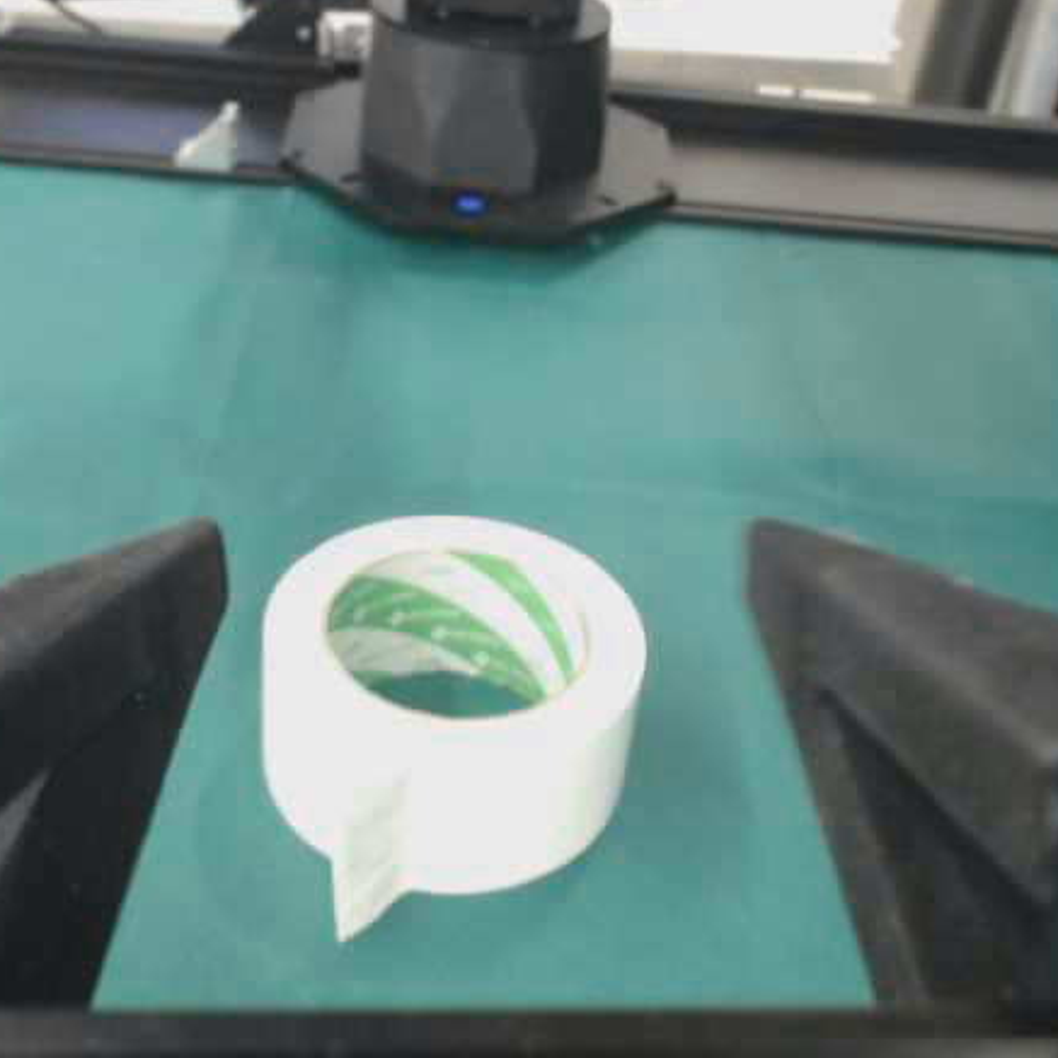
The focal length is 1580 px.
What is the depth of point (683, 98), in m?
0.903
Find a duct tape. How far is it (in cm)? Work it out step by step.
Pixel: (420, 802)
Endpoints: (265, 761), (644, 641)
Span in pixels = sqrt((644 - 265)**2 + (761 - 641)**2) = 398 px
Physical span ~ 11.0 cm
Depth = focal length * physical span / span in pixels = 1580 * 11.0 / 398 = 43.7 cm
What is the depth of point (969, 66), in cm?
262.9
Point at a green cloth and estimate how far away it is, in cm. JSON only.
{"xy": [6, 369], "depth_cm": 63.0}
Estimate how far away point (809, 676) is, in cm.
13.6
